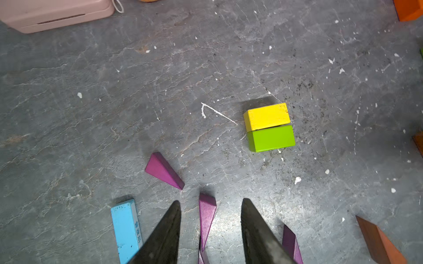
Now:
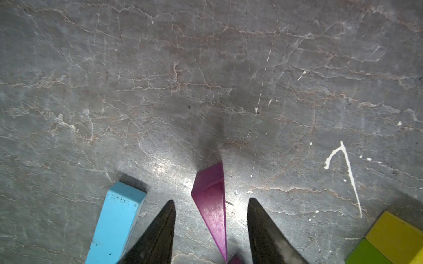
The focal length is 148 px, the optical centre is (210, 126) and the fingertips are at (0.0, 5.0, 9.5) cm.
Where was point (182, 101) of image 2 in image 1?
[124, 140]
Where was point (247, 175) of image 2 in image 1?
[174, 148]
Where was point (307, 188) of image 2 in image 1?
[205, 132]
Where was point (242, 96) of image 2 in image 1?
[148, 117]
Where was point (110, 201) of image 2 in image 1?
[114, 213]
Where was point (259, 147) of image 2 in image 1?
[171, 132]
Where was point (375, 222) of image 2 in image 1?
[244, 121]
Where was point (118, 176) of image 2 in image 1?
[114, 202]
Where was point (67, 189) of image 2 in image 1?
[90, 234]
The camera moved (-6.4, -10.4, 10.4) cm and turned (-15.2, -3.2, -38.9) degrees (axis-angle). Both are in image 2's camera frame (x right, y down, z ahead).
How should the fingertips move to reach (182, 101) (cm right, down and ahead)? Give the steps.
Match in image 1: (124, 140)
Lens distortion: small
Without the rotation = (124, 140) rotated by (15.2, 3.2, 38.9) degrees = (153, 47)
Disparity in y = 47 - 101 = -54 px
Pixels from centre = 47 - 126 = -79 px
Depth = (focal length * move down - pixels from centre * move ahead) / disparity = (148 * (-10.4) - (-79) * 10.4) / (-54) = (-1539.2 - (-821.6)) / (-54) = -717.6 / (-54) = 13.3 cm
Right of the camera = (x - centre x) * depth / focal length = (182 - 210) * 13.3 / 148 = -2.5 cm
Down from the camera = (y - centre y) * depth / focal length = (101 - 126) * 13.3 / 148 = -2.2 cm
Offset = (right, down, depth) - fingertips = (-2.5, -2.2, 13.3) - (0.0, 5.0, 9.5) = (-2.5, -7.2, 3.8) cm
Would closing now pinch that exact spot? no
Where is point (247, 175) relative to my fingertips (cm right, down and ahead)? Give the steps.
Match in image 1: (174, 148)
Lens distortion: small
Without the rotation = (174, 148) rotated by (15.2, 3.2, 38.9) degrees = (189, 86)
Disparity in y = 86 - 175 = -89 px
Pixels from centre = 86 - 126 = -40 px
Depth = (focal length * move down - pixels from centre * move ahead) / disparity = (148 * (-10.4) - (-40) * 10.4) / (-89) = (-1539.2 - (-416)) / (-89) = -1123.2 / (-89) = 12.6 cm
Right of the camera: about 3.1 cm
Down from the camera: about 3.9 cm
Offset = (right, down, depth) - fingertips = (3.1, 3.9, 12.6) - (0.0, 5.0, 9.5) = (3.1, -1.1, 3.1) cm
Would closing now pinch that exact spot? no
